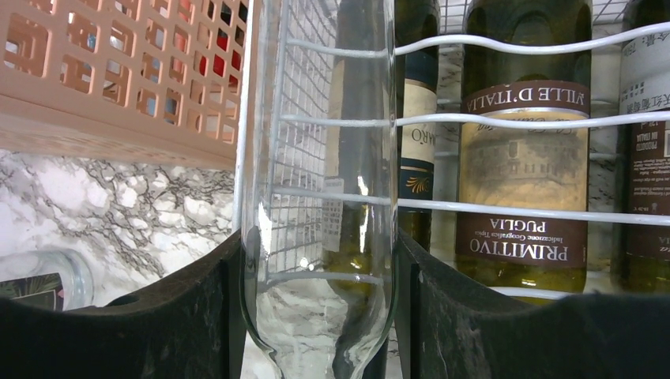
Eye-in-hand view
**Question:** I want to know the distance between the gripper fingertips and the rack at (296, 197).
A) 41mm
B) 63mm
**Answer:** A) 41mm

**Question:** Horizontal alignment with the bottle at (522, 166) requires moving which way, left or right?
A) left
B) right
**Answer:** B) right

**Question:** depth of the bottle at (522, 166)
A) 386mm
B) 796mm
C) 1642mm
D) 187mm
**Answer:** D) 187mm

